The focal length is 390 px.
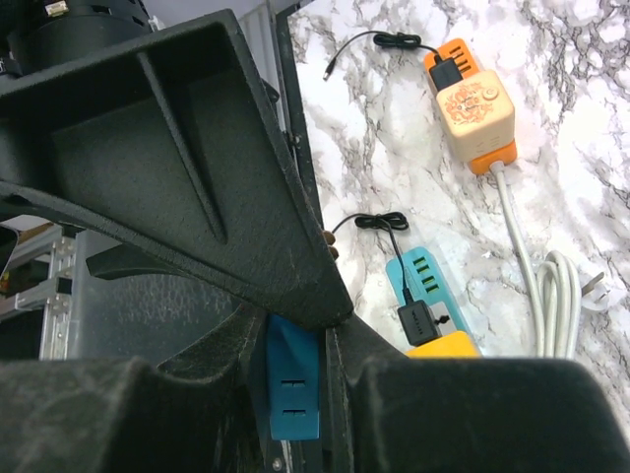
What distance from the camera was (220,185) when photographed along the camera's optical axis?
0.098 meters

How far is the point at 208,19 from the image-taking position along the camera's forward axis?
91 millimetres

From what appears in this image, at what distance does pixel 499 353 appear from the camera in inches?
14.47

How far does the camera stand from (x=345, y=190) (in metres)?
0.499

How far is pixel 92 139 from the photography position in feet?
0.323

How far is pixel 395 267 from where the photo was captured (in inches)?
16.03

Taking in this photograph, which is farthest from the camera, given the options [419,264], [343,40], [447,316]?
[343,40]

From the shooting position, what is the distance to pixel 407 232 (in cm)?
44.4

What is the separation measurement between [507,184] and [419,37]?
0.755ft

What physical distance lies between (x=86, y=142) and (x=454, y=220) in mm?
385

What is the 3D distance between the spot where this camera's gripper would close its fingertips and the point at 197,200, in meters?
0.065

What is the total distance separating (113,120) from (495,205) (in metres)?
0.388

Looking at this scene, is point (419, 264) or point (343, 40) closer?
point (419, 264)

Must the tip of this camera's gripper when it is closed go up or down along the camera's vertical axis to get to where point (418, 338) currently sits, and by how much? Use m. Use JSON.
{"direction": "down", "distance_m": 0.065}

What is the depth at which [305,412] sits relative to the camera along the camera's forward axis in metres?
0.113

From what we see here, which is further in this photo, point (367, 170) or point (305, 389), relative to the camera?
point (367, 170)

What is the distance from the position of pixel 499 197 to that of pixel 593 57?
0.568 feet

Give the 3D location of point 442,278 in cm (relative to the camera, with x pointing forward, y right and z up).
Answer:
(39.2, 12.6, -4.0)

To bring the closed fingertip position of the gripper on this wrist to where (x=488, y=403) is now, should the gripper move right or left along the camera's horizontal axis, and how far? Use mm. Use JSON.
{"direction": "right", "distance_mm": 20}

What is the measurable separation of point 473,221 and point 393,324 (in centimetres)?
14.1

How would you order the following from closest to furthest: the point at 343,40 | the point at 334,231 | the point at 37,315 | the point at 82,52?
the point at 82,52 → the point at 334,231 → the point at 343,40 → the point at 37,315

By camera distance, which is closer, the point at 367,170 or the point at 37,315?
the point at 367,170

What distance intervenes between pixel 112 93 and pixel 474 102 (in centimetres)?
33.0

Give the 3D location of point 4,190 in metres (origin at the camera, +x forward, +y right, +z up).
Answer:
(0.086, -0.071, 0.011)

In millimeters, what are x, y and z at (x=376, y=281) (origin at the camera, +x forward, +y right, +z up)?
(446, 67, -48)

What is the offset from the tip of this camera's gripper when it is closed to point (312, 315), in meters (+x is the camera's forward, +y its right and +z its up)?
(-0.053, 0.004, 0.001)

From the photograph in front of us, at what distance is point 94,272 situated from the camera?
0.622 feet
